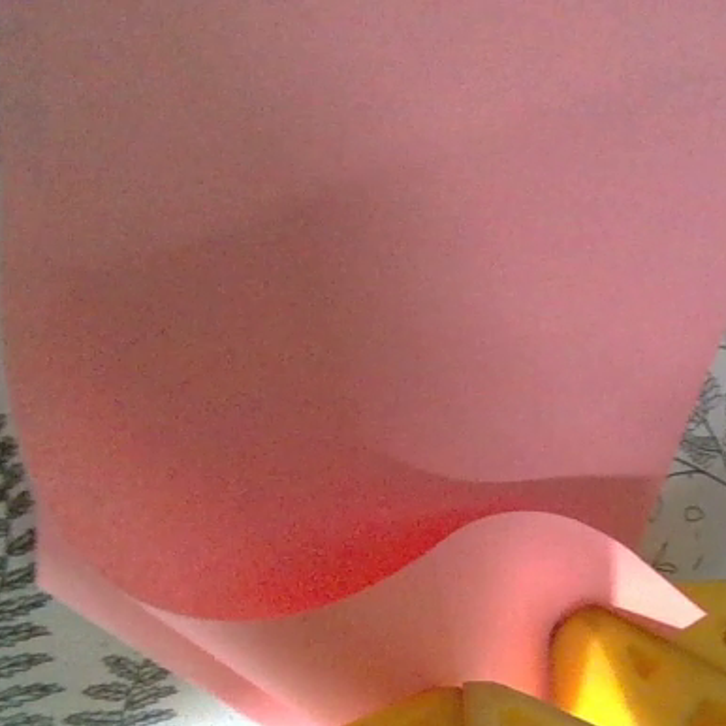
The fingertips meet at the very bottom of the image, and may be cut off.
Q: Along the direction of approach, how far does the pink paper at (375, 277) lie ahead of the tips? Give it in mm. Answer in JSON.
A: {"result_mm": 13}
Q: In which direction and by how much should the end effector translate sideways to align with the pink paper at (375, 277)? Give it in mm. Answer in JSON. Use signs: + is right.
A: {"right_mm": -10}
